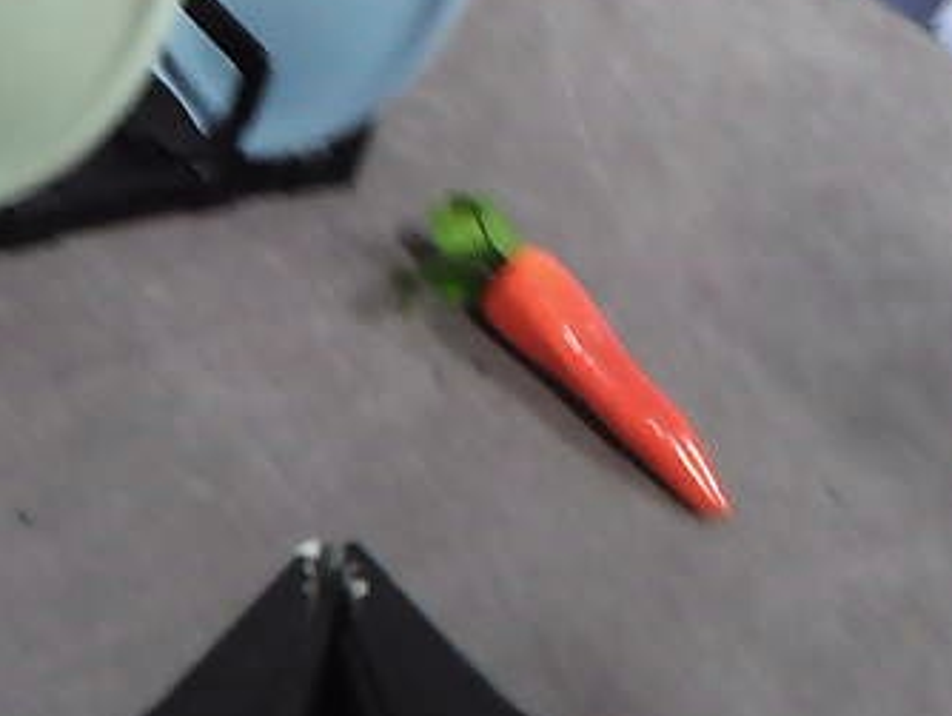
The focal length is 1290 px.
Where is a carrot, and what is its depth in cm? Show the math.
Location: (528, 298)
Opposite edges: (433, 214), (708, 458)
Apparent size = √((708 − 433)² + (458 − 214)²) = 368 px
Actual size ≈ 16.2 cm
Distance = focal length × actual size ÷ apparent size = 1290 × 16.2 ÷ 368 = 56.8 cm
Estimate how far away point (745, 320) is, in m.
0.649
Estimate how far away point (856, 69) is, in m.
0.913
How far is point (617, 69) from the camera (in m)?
0.812
